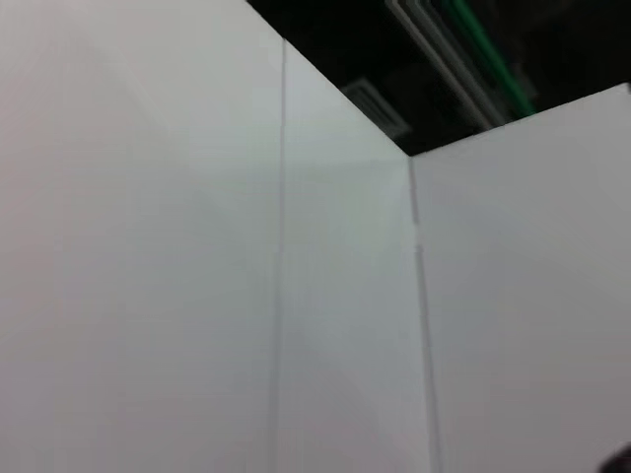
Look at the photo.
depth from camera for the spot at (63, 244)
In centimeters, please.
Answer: That's 44.8 centimeters.
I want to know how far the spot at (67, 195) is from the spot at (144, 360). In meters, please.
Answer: Approximately 0.142 meters.
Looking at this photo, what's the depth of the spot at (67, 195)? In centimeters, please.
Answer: Estimated at 46.3 centimeters.
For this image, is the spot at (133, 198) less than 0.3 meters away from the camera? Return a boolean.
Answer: False
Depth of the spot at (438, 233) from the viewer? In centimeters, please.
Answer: That's 102.2 centimeters.
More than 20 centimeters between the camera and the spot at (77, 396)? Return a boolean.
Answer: True
